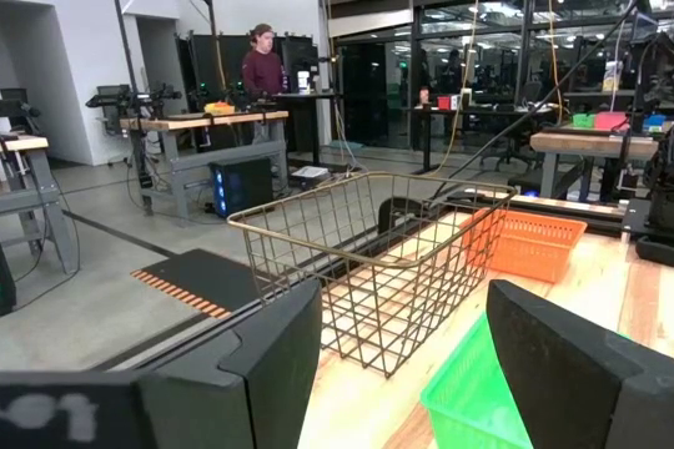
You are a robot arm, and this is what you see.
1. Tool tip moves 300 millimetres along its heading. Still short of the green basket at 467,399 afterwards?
no
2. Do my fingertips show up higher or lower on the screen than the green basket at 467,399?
higher
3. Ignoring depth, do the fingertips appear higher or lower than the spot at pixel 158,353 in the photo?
higher
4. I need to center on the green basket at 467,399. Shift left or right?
right
